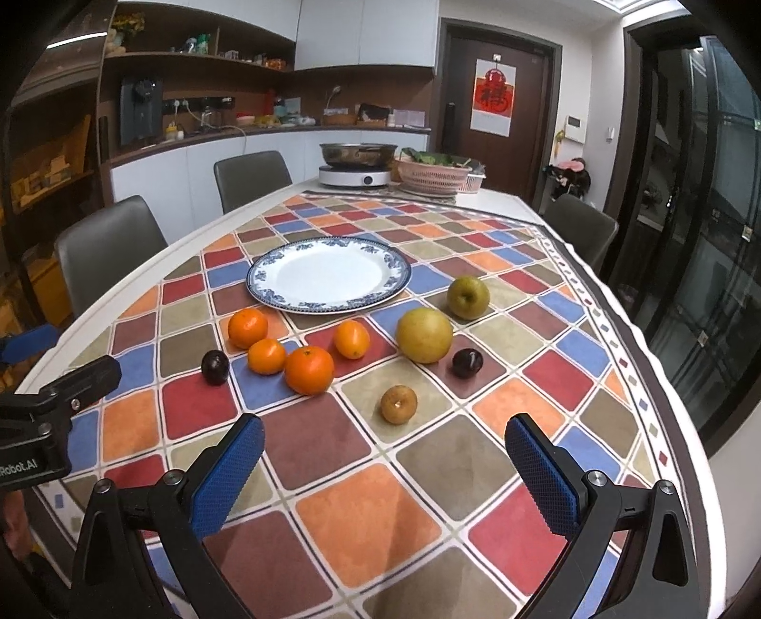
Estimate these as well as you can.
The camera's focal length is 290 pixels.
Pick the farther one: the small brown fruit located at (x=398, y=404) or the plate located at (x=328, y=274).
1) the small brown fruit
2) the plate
2)
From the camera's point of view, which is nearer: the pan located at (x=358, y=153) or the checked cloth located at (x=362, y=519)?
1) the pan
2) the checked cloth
2)
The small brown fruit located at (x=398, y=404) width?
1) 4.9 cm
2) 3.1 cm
2)
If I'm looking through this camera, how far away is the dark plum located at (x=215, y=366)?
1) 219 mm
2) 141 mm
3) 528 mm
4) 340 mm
1)
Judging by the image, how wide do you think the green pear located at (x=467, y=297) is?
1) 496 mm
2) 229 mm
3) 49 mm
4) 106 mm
3)
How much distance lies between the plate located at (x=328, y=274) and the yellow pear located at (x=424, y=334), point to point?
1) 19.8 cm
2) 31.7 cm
1)
